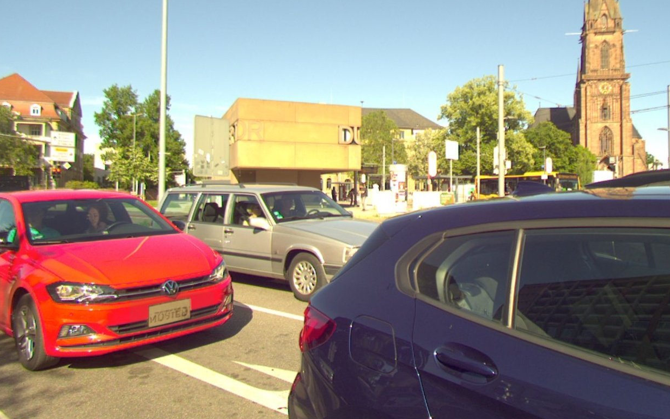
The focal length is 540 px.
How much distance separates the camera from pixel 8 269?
488cm

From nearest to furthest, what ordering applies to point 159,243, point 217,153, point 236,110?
point 159,243 → point 217,153 → point 236,110

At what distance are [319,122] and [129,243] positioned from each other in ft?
115

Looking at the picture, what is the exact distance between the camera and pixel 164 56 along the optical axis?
54.6ft

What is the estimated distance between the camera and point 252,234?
7549 millimetres

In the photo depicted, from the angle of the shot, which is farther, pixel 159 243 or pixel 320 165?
pixel 320 165

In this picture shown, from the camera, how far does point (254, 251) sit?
746 centimetres

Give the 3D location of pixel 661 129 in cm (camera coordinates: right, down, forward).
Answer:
(1794, -426, 2824)

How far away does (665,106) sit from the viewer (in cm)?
2836

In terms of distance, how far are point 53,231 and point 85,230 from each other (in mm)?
309

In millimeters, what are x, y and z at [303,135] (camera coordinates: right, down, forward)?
(-2252, -5192, 39331)

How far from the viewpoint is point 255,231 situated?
750 cm

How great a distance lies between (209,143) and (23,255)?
33.8 feet

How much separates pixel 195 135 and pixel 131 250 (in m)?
10.3

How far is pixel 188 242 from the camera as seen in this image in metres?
5.55

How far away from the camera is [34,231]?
5984 mm

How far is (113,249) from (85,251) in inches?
9.2

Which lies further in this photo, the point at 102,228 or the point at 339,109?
the point at 339,109

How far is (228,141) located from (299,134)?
23764 mm

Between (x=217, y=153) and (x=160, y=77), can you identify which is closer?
(x=217, y=153)

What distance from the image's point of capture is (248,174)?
41945 millimetres

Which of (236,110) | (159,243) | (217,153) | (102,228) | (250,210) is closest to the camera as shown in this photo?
(159,243)

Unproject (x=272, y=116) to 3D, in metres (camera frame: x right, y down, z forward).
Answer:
(-4.36, -6.41, 38.62)
